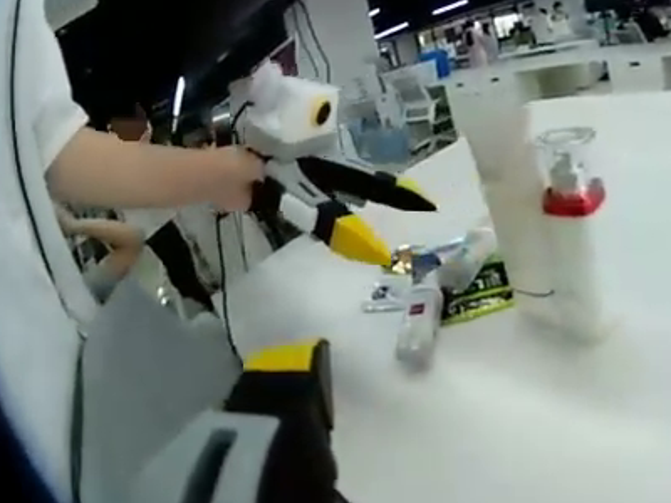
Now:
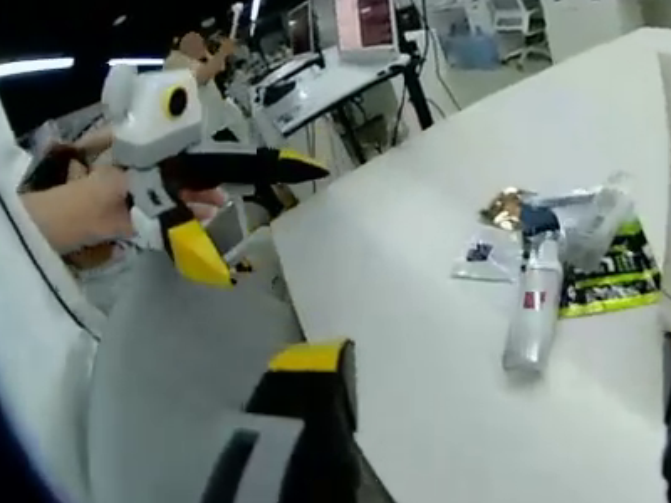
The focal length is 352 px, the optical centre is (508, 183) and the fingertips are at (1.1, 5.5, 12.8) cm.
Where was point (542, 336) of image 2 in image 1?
[423, 334]
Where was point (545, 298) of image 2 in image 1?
[425, 308]
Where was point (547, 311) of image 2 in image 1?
[427, 318]
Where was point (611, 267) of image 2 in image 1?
[481, 286]
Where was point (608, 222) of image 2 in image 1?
[473, 252]
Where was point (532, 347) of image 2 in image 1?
[414, 341]
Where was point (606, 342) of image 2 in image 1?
[479, 338]
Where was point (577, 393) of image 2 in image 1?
[460, 378]
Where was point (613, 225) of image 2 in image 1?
[479, 254]
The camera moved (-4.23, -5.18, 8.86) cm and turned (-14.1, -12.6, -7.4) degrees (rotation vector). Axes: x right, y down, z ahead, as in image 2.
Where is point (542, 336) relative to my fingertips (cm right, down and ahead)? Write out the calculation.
Same point in image 1: (423, 334)
Lens distortion: noticeable, but triangulation still works here
Corrected for the turn = (423, 334) rotated by (14.1, 12.6, 7.4) degrees = (494, 230)
Parallax in y = 230 - 336 = -106 px
Pixels from centre = 230 - 183 = 47 px
Depth = (focal length · move down - pixels from centre · move ahead) / parallax = (352 · (-5.18) - 47 · 8.86) / (-106) = (-1823.36 - 416.42) / (-106) = -2239.78 / (-106) = 21.1 cm
Right of the camera ≈ 2.2 cm
Down from the camera ≈ 9.9 cm
From the fingertips = (right, down, depth) - fingertips = (2.2, 9.9, 21.1) - (1.1, 5.5, 12.8) = (1.1, 4.4, 8.3) cm
Between the fingers? no
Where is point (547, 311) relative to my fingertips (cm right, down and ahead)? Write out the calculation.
Same point in image 1: (427, 318)
Lens distortion: small
Corrected for the turn = (427, 318) rotated by (14.1, 12.6, 7.4) degrees = (498, 217)
Parallax in y = 217 - 311 = -94 px
Pixels from centre = 217 - 183 = 34 px
Depth = (focal length · move down - pixels from centre · move ahead) / parallax = (352 · (-5.18) - 34 · 8.86) / (-94) = (-1823.36 - 301.24) / (-94) = -2124.6 / (-94) = 22.6 cm
Right of the camera ≈ 2.6 cm
Down from the camera ≈ 8.7 cm
From the fingertips = (right, down, depth) - fingertips = (2.6, 8.7, 22.6) - (1.1, 5.5, 12.8) = (1.5, 3.2, 9.8) cm
Between the fingers? no
